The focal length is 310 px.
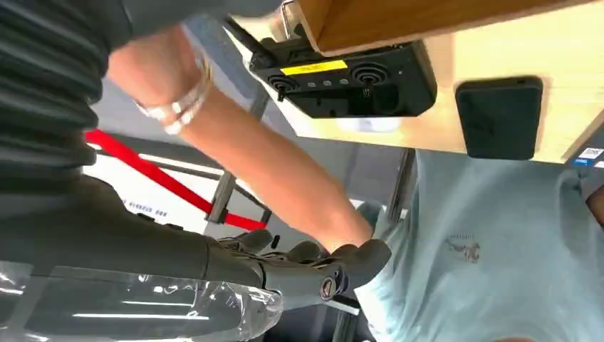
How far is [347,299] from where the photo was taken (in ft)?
2.92

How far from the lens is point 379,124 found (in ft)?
1.57

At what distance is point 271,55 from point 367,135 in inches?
9.98

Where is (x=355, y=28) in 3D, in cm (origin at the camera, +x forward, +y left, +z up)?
(17.4, -3.0, 8.2)

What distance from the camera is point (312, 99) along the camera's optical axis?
1.306 ft

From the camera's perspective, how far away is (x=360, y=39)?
0.17m

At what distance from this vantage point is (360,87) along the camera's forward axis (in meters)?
0.34

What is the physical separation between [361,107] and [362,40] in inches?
8.78

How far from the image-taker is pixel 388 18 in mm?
165

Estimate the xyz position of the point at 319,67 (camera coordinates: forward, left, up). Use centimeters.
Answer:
(30.7, -1.7, 10.6)

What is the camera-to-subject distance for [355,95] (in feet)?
1.18

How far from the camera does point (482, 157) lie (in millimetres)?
465

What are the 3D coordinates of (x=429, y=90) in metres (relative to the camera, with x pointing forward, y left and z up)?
(0.326, -0.134, 0.088)

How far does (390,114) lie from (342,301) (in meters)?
0.66

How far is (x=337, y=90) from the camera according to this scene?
35.6 cm
